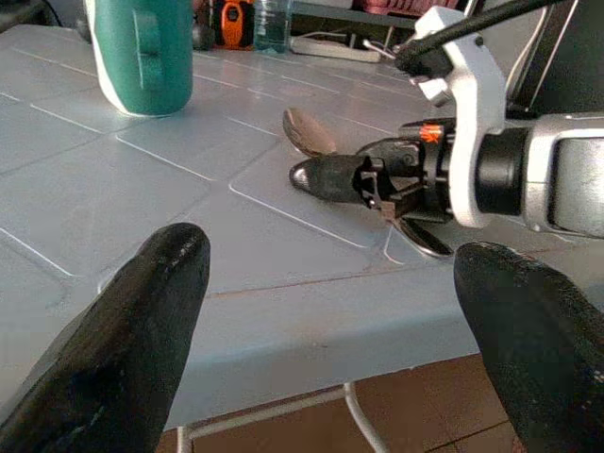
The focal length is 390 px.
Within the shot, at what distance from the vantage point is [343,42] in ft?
2.60

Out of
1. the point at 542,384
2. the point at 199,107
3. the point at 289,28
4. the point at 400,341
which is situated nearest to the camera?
the point at 542,384

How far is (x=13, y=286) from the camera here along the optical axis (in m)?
0.15

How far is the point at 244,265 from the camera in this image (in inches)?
7.31

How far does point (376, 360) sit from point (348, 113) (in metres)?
0.33

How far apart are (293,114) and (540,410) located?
299 mm

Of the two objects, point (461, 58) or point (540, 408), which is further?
point (461, 58)

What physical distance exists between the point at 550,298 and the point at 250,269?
0.13 m

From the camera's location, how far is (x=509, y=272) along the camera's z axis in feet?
0.27

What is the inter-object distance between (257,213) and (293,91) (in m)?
0.31

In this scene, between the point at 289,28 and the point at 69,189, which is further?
the point at 289,28

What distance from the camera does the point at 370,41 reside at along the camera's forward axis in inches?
30.62

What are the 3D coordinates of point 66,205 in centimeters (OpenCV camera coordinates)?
(-12.7, -1.2, 20.3)

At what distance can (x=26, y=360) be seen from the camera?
12.5 cm

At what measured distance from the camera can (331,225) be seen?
229 mm

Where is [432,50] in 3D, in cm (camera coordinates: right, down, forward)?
(6.1, -8.5, 18.3)

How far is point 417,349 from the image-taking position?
18.3cm

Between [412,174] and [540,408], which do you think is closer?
[540,408]

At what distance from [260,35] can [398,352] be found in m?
0.66

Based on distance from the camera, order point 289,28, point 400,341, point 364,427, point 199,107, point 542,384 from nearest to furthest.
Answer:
1. point 542,384
2. point 400,341
3. point 199,107
4. point 289,28
5. point 364,427

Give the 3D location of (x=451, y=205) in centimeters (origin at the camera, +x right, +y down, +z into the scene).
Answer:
(8.1, -1.2, 21.3)

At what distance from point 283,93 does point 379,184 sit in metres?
0.30

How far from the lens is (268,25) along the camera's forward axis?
0.68 meters
